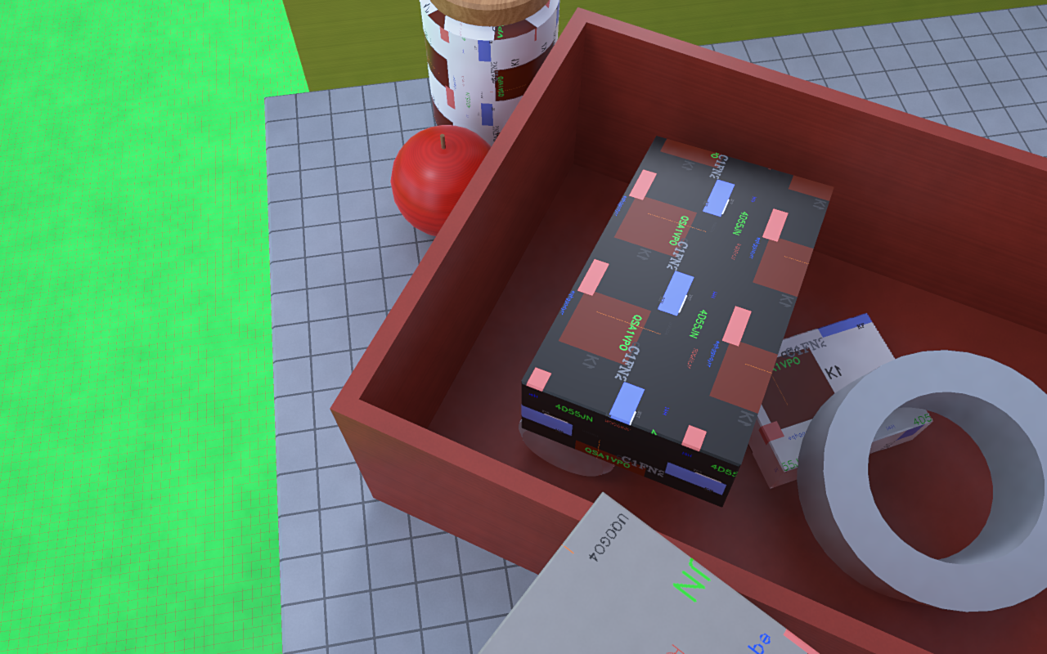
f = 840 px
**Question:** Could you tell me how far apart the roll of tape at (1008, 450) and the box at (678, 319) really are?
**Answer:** Approximately 172 millimetres

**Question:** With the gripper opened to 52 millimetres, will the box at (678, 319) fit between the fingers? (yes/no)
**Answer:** No

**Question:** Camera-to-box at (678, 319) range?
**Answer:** Approximately 379 millimetres

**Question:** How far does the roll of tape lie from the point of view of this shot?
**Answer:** Approximately 399 millimetres

